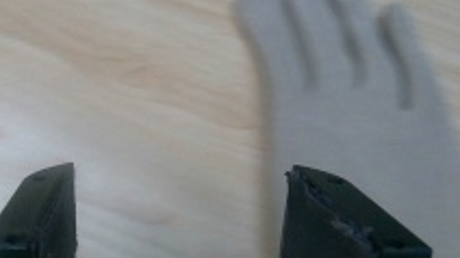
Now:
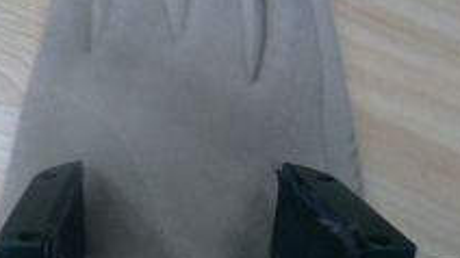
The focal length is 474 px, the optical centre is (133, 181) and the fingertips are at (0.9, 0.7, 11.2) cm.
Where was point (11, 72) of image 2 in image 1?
[238, 108]
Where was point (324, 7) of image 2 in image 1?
[431, 68]
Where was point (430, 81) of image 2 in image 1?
out of view
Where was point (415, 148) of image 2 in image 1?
out of view
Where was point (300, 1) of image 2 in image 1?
[421, 64]
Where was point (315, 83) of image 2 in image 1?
[437, 111]
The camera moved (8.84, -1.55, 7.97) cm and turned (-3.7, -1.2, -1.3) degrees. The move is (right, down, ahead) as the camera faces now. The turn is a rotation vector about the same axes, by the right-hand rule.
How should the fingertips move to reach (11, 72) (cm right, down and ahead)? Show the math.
Same point in image 1: (238, 108)
Lens distortion: small
Corrected for the turn = (238, 108) rotated by (3.7, 1.2, 1.3) degrees = (252, 78)
Disparity in x = 252 − 11 = 241 px
Pixels from centre = 252 − 133 = 119 px
Depth = (focal length × move right − pixels from centre × move ahead) / disparity = (474 × 8.84 − 119 × 7.97) / 241 = (4190.16 − 948.43) / 241 = 3241.73 / 241 = 13.5 cm
Right of the camera = (x − centre x) × depth / focal length = (11 − 133) × 13.5 / 474 = -3.5 cm
Down from the camera = (y − centre y) × depth / focal length = (72 − 181) × 13.5 / 474 = -3.1 cm
From the fingertips = (right, down, depth) − fingertips = (-3.5, -3.1, 13.5) − (0.9, 0.7, 11.2) = (-4.4, -3.8, 2.3) cm
Between the fingers? no
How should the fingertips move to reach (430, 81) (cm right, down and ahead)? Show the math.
Same point in image 1: out of view, so can't triangulate
Estimated depth ≈ 13.6 cm
Right of the camera = (x − centre x) × depth / focal length = (430 − 133) × 13.6 / 474 = 8.5 cm
Down from the camera = (y − centre y) × depth / focal length = (81 − 181) × 13.6 / 474 = -2.9 cm
From the fingertips = (right, down, depth) − fingertips = (8.5, -2.9, 13.6) − (0.9, 0.7, 11.2) = (7.6, -3.6, 2.4) cm
Between the fingers? no
